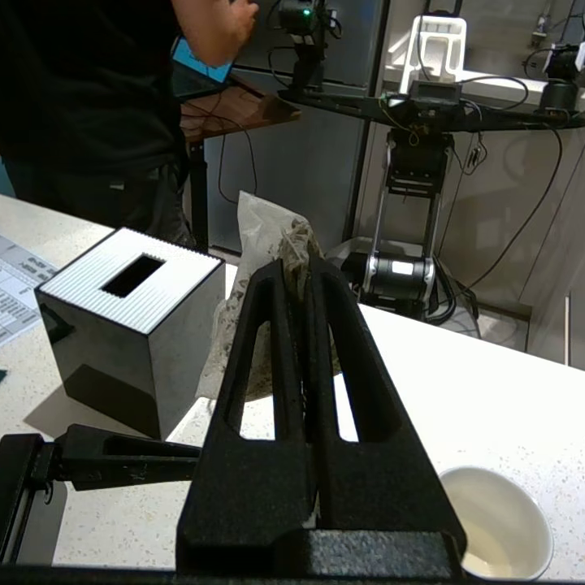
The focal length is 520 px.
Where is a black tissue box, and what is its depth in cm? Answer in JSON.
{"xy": [130, 326], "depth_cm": 45.1}
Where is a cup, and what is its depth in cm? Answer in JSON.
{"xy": [500, 520], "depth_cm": 39.7}
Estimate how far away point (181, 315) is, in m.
0.48
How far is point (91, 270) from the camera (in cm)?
51.1
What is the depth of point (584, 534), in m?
0.46
